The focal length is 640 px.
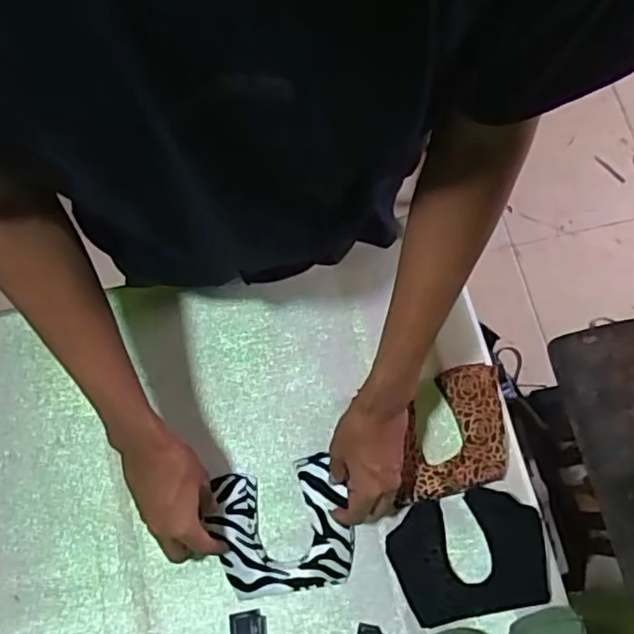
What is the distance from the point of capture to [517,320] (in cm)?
152.3

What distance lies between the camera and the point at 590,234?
1605 millimetres

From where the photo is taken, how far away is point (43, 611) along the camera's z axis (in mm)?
664

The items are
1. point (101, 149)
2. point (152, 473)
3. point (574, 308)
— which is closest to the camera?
point (101, 149)

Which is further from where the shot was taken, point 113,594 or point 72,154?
point 113,594

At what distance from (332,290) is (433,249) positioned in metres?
0.255

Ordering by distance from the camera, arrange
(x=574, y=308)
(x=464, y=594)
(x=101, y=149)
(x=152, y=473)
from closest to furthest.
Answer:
(x=101, y=149), (x=152, y=473), (x=464, y=594), (x=574, y=308)

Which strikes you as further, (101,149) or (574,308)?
(574,308)

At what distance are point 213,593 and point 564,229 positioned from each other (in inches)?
50.49

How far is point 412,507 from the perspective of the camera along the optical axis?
682 millimetres

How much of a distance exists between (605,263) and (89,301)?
4.565ft

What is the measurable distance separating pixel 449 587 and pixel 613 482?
0.226m

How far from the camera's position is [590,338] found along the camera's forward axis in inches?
30.04

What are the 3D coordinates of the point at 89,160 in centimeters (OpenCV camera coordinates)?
(-11.6, -7.9, 32.6)

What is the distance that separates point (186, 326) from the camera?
0.756 meters

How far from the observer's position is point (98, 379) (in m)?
0.544

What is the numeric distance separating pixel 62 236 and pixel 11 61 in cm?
26.4

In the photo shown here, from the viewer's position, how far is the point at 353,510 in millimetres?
634

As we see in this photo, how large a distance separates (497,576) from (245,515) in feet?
0.884

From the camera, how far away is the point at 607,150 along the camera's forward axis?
1641 millimetres

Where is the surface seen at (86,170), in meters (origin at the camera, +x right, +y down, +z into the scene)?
(-0.121, -0.077, 0.337)

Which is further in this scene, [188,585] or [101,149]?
[188,585]

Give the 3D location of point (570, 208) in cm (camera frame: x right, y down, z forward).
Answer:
(63.7, -27.3, 160.6)
